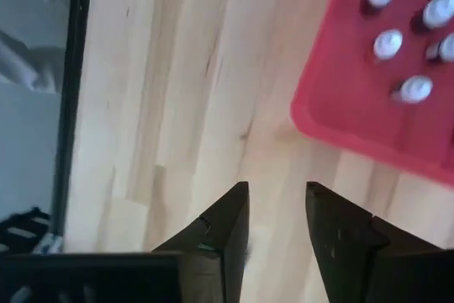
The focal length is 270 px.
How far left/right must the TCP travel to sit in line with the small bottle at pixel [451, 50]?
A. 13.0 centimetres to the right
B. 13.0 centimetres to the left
A.

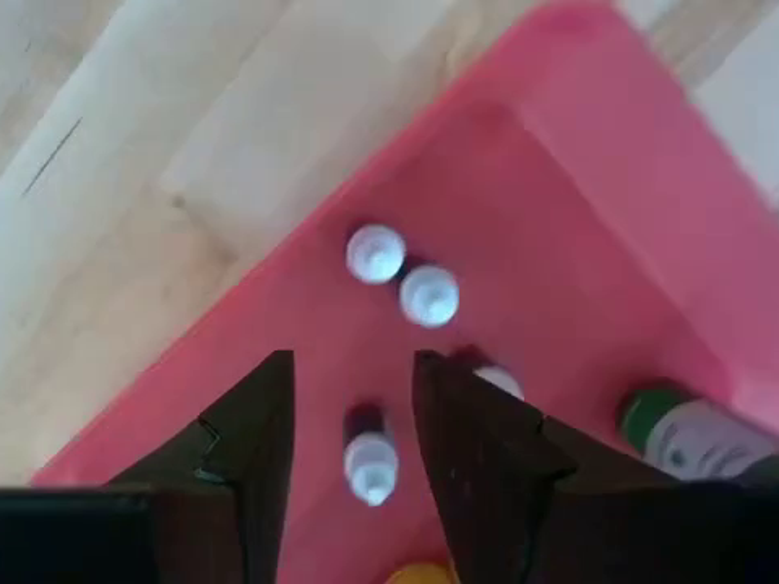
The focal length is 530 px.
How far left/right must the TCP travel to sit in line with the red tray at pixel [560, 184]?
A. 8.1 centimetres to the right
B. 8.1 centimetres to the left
A.

